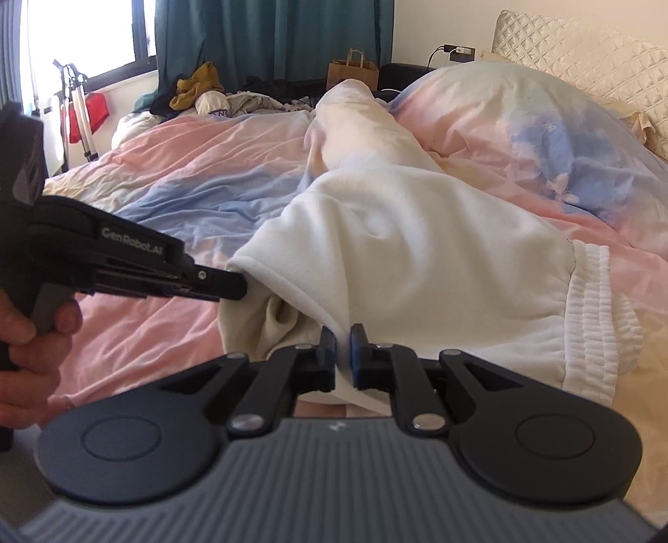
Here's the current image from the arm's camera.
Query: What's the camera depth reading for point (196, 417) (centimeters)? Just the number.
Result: 5.4
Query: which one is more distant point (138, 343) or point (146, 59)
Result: point (146, 59)
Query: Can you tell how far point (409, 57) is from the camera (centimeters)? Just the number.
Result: 151.5
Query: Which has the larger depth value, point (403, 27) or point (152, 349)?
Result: point (403, 27)
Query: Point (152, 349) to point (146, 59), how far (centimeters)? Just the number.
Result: 194.8
